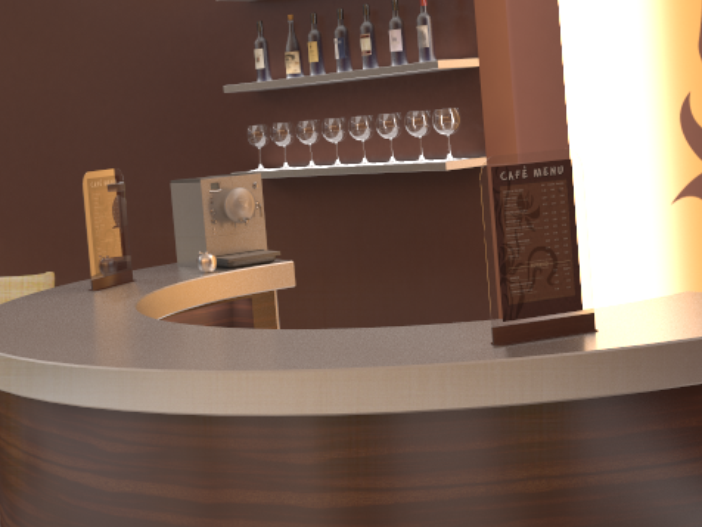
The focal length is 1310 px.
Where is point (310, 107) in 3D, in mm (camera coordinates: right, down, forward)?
(-196, -754, 6272)

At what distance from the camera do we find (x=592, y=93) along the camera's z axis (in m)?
6.13

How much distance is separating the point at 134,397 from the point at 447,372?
728 mm

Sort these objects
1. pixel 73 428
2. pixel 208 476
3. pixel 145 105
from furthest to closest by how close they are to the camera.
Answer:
pixel 145 105, pixel 73 428, pixel 208 476

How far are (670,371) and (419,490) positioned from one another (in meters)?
0.59

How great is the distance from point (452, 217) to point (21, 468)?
2.79 meters

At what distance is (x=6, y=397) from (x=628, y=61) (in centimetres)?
348

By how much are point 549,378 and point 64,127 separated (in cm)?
484

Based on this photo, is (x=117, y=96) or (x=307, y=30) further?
(x=117, y=96)

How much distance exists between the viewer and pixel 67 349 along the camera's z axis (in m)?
3.31

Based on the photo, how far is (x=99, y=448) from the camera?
3134 millimetres

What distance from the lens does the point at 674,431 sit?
9.44 feet

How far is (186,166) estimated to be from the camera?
6747 millimetres

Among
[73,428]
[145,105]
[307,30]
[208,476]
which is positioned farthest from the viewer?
[145,105]

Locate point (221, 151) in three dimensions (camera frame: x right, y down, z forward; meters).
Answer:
(-0.66, -0.57, 6.62)

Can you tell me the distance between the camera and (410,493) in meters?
2.84

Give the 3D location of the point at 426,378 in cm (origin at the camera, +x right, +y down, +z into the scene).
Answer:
(16, 24, 275)

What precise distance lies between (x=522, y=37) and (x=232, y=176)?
7.69 feet

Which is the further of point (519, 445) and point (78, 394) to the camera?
point (78, 394)

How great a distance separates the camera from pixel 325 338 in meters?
3.16

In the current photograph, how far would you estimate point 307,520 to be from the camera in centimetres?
289

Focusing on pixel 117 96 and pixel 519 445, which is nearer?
pixel 519 445

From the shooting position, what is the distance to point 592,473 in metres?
2.84
